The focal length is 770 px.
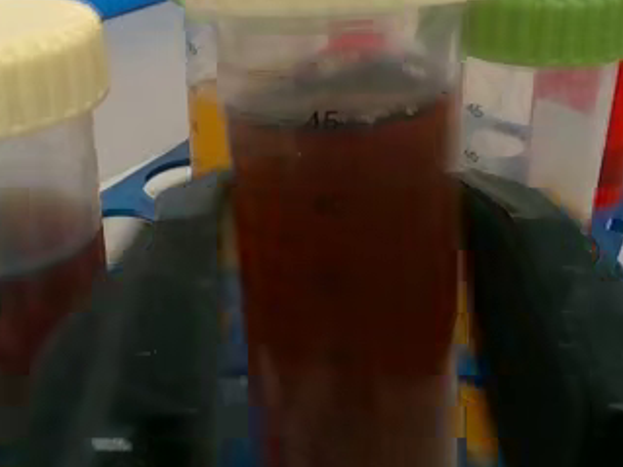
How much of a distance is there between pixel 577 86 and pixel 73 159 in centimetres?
7.7

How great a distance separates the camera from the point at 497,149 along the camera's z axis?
127mm

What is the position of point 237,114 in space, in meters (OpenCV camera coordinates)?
(-0.009, -0.014, 0.090)

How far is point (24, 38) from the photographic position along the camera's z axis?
9.6cm

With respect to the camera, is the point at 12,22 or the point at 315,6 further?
the point at 12,22

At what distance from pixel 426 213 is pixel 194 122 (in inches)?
3.80

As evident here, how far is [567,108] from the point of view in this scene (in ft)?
0.40

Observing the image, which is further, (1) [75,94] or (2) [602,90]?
(2) [602,90]

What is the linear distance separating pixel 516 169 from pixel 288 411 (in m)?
0.06

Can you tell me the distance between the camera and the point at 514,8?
0.11 meters

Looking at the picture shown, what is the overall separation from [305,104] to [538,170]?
0.199ft

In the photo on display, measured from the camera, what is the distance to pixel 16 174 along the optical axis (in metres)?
0.10

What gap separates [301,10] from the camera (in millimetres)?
73

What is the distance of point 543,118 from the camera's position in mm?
122

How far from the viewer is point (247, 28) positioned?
0.08 m

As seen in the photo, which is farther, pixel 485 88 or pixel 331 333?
pixel 485 88

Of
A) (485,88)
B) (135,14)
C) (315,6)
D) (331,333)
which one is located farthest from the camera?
(135,14)

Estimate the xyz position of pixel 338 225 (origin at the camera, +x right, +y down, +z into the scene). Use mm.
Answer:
(3, -1, 87)

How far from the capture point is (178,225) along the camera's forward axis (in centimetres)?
9.3

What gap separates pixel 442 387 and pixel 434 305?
0.49 inches

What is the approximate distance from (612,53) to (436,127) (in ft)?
0.15

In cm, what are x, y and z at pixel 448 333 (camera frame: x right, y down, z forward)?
(1.7, 1.2, 9.9)

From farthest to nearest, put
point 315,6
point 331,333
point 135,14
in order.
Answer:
point 135,14
point 331,333
point 315,6
